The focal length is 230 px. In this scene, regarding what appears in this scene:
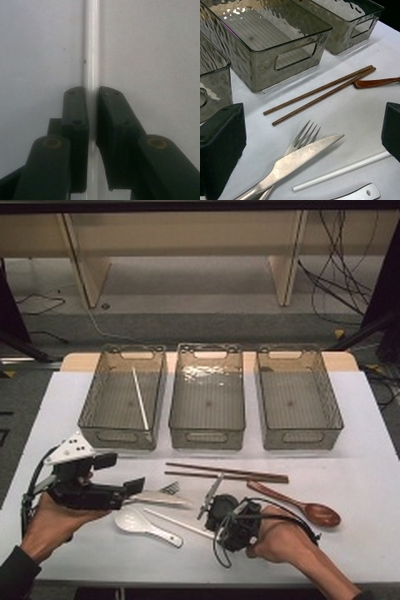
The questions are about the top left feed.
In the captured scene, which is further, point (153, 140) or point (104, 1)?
point (104, 1)

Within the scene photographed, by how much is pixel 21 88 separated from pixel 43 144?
0.162 ft

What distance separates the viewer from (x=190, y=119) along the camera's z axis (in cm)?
11.7

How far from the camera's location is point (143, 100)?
0.114 metres

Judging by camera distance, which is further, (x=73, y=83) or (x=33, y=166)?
(x=73, y=83)

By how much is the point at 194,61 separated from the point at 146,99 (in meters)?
0.028

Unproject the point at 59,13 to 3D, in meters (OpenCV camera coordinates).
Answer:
(-0.019, -0.040, 0.106)

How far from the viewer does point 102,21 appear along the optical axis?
0.108 meters

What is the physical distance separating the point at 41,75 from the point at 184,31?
0.070m

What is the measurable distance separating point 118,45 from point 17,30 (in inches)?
1.90

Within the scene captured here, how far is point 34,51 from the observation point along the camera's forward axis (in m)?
0.107

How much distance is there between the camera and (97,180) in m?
0.100

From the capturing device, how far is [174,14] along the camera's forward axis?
0.111 meters

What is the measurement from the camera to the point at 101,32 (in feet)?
0.357

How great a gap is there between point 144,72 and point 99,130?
1.52 inches

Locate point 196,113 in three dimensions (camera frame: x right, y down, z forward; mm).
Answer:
(45, 6, 117)

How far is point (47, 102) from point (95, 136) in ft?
0.098

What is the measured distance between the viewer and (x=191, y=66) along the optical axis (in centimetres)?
11.5

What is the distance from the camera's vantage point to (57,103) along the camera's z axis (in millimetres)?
110

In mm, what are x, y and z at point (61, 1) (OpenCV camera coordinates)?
(-18, -46, 105)
